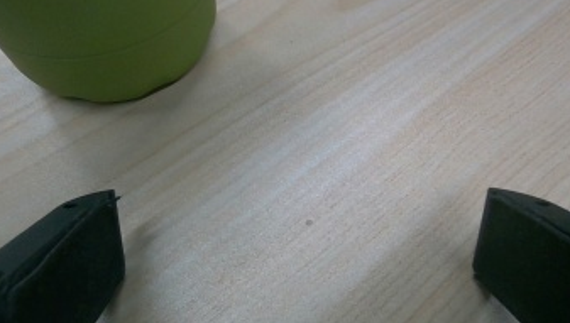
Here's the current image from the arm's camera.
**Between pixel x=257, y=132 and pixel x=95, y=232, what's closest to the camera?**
pixel x=95, y=232

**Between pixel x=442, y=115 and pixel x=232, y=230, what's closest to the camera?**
pixel x=232, y=230

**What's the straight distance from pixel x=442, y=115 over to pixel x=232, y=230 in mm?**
78 mm

